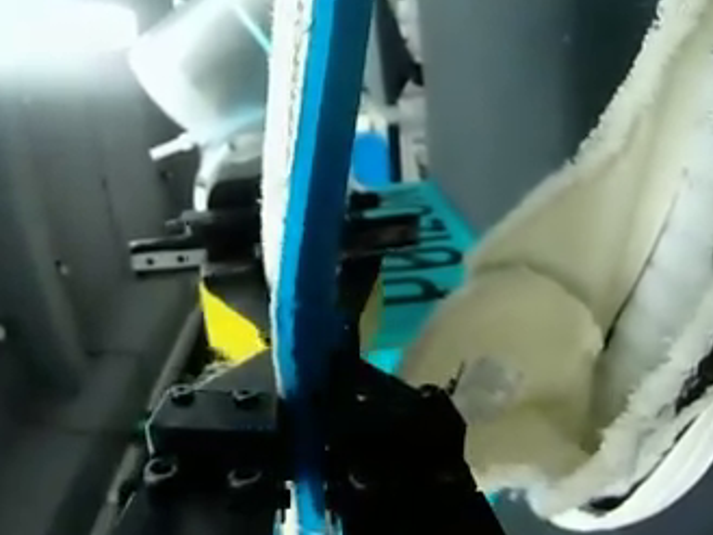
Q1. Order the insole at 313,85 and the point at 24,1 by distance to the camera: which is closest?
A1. The insole at 313,85.

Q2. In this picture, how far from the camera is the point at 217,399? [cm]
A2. 8.4 cm.

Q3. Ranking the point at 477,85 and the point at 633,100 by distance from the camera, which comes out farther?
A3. The point at 477,85.

